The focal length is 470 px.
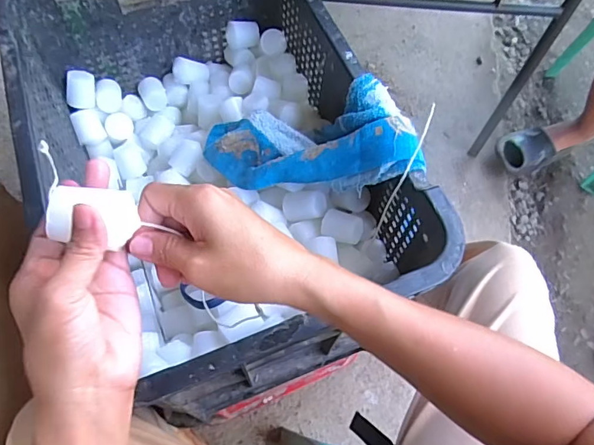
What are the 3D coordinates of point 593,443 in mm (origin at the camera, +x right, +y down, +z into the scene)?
(168, 126, 260)

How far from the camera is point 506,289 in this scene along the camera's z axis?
0.527 meters

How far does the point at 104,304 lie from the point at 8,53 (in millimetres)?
387

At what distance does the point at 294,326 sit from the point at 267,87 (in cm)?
40.1

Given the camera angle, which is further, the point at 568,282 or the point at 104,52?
the point at 568,282

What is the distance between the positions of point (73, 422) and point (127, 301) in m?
0.076

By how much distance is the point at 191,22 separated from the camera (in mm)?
689

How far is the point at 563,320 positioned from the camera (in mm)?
1036

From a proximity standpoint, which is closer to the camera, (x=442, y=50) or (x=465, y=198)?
(x=465, y=198)

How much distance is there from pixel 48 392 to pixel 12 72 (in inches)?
15.89

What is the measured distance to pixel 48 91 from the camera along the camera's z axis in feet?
1.976

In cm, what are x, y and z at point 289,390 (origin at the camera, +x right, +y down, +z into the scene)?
(-1.5, 33.5, 92.5)

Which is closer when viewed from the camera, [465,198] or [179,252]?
[179,252]

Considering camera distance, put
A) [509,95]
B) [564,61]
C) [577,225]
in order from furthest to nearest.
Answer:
[564,61] > [577,225] > [509,95]

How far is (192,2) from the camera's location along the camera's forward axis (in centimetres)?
66.5

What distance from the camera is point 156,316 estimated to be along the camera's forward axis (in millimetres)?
577

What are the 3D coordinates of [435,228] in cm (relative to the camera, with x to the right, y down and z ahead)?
(13.3, 0.5, 44.6)

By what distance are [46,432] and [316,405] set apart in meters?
0.741

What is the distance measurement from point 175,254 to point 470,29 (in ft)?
4.741

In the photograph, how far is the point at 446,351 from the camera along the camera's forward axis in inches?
11.36

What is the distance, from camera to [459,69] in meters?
1.352

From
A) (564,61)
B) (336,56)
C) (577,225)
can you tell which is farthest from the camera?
(564,61)

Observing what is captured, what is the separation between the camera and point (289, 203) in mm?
578
